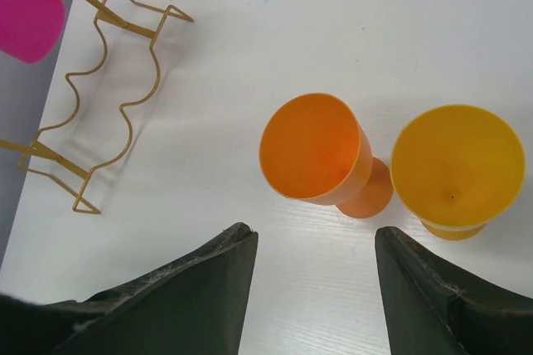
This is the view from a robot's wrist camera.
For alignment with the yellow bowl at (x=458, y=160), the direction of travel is right.
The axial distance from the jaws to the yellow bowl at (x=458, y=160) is 12.4 cm.
